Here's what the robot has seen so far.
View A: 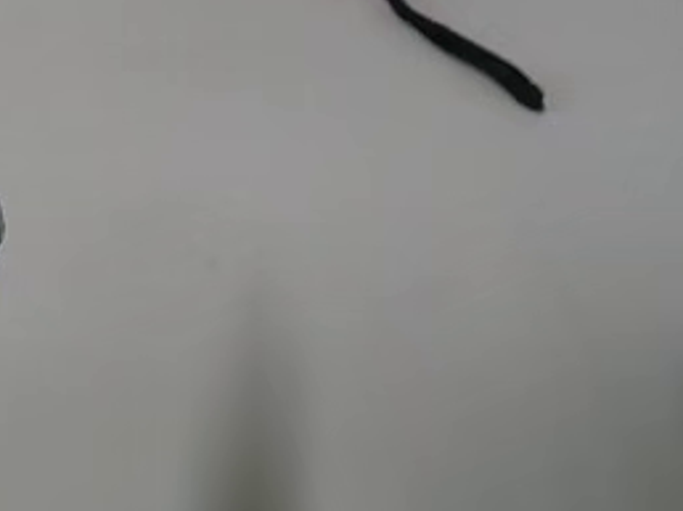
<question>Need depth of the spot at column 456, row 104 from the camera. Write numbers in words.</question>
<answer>Twenty-three centimetres.</answer>
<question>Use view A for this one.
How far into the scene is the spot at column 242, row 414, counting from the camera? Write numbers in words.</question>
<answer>Seventeen centimetres.</answer>
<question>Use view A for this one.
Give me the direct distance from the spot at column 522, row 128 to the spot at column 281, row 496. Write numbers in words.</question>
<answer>Ten centimetres.</answer>
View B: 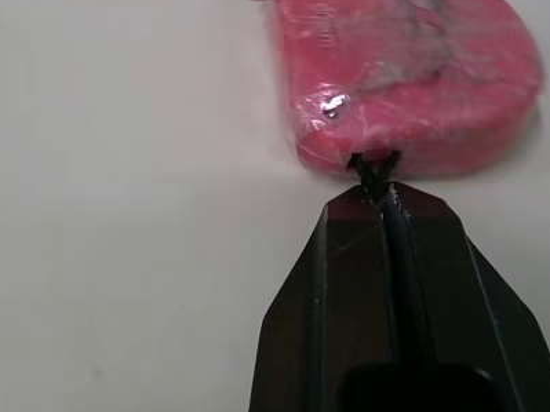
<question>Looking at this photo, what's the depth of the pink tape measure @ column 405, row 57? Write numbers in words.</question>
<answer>Ten centimetres.</answer>
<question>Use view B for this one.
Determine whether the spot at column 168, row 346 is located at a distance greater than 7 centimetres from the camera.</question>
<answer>Yes.</answer>
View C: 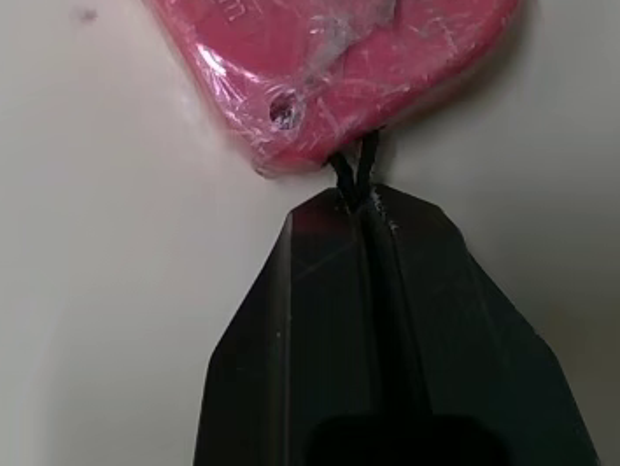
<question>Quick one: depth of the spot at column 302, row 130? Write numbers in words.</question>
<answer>Nine centimetres.</answer>
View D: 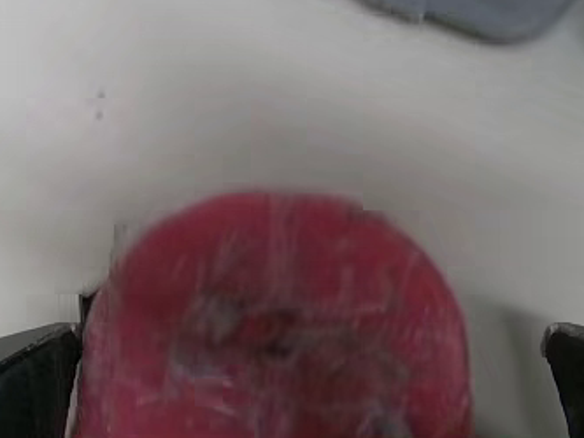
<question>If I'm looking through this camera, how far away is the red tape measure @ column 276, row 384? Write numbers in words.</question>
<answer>Nine centimetres.</answer>
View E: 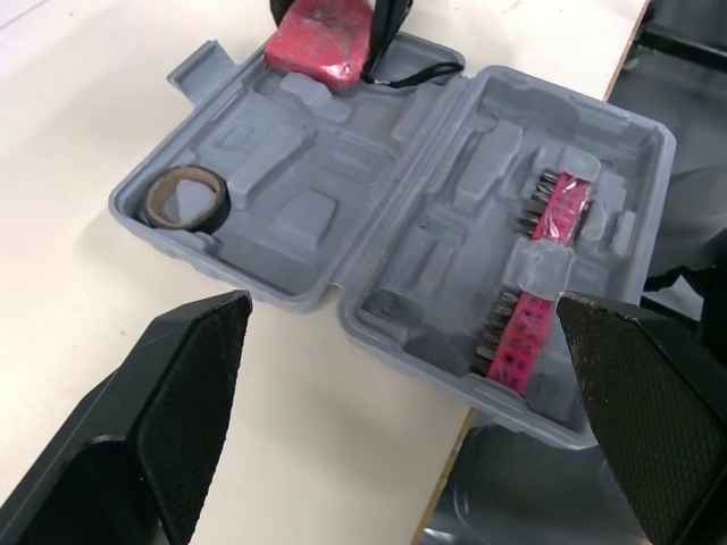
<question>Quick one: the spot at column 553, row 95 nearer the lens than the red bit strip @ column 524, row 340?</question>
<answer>No.</answer>
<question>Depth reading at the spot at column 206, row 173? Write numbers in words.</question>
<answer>Twenty-four centimetres.</answer>
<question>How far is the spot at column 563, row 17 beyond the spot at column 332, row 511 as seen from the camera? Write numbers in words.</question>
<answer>Seventeen centimetres.</answer>
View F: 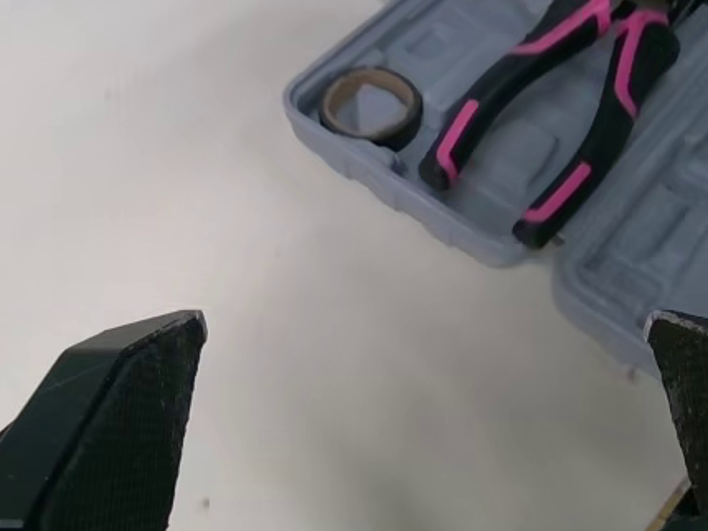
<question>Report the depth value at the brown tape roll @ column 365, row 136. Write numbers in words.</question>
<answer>Twenty-six centimetres.</answer>
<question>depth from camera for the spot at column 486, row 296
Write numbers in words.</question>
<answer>Twenty-three centimetres.</answer>
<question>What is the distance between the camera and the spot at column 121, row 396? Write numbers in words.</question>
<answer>Seven centimetres.</answer>
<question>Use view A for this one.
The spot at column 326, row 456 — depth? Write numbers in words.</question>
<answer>Seventeen centimetres.</answer>
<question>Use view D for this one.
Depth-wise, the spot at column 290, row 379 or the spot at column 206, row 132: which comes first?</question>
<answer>The spot at column 290, row 379.</answer>
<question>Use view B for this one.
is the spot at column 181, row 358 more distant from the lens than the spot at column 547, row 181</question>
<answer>No.</answer>
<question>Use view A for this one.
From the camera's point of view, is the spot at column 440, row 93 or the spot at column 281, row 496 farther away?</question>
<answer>The spot at column 440, row 93.</answer>
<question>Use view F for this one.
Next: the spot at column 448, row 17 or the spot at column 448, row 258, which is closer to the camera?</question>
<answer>The spot at column 448, row 258.</answer>
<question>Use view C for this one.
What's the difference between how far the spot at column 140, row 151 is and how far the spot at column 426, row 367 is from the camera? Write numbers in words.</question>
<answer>Four centimetres.</answer>
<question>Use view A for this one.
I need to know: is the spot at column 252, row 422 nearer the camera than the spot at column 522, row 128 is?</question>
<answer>Yes.</answer>
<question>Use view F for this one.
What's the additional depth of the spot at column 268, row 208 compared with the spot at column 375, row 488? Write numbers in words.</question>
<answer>Six centimetres.</answer>
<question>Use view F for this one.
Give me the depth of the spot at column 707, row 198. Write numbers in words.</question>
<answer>Twenty-four centimetres.</answer>
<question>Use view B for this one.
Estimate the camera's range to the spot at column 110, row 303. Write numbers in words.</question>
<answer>Nine centimetres.</answer>
